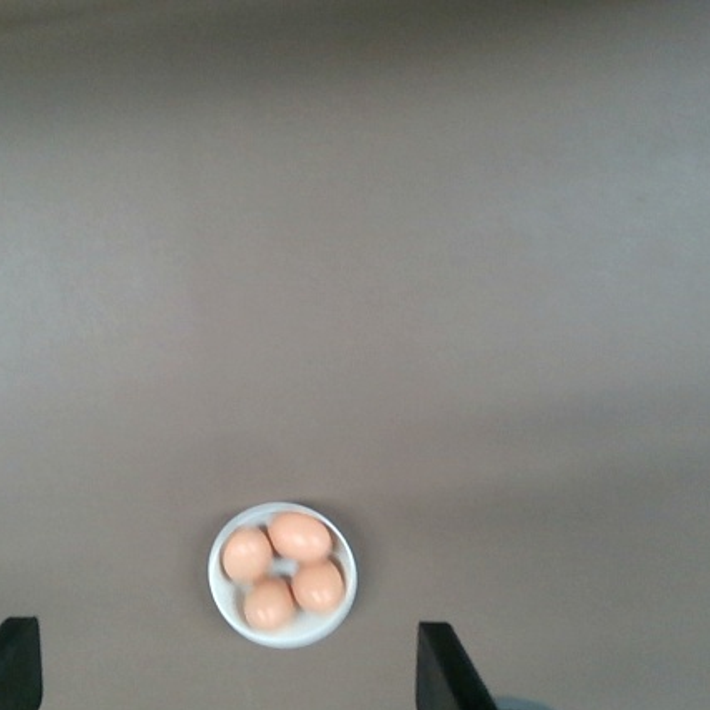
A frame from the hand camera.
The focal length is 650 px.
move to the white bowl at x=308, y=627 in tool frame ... 4.0 cm right, 16.8 cm down, 34.9 cm forward.
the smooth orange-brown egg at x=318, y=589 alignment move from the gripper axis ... 4.8 cm right, 13.2 cm down.
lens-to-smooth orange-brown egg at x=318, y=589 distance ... 51.8 cm.
